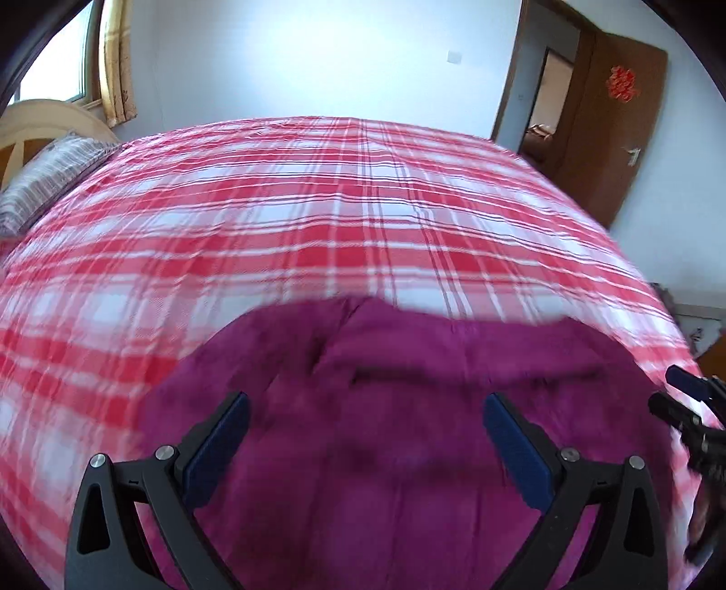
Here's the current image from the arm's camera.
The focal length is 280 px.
Is the red checked bed near [318, 218] nearer to the camera than the puffy purple jacket near [408, 454], or the other way round? It looks like the puffy purple jacket is nearer.
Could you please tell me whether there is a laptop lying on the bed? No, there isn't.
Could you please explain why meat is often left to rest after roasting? Resting lets the juices settle back through the meat, so less of them run out when it is carved.
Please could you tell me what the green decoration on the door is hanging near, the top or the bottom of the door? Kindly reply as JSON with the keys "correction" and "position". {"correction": "The decoration on the door is red, not green.", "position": "near the top"}
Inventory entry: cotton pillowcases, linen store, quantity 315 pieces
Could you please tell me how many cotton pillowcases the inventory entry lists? The entry lists 315 pieces.
Please tell me the depth of the point at [594, 393] as seen from the camera. Use cm. A rough figure will do. Its depth is about 18 centimeters.
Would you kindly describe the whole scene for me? A bedroom is seen from just above a bed with a red and white checked cover, where a purple garment is spread out in front of a pair of black grippers with blue pads. A pillow rests at the headboard on the left beside a curtained window. At the back there is a pale wall and an open brown door with a red decoration on it.
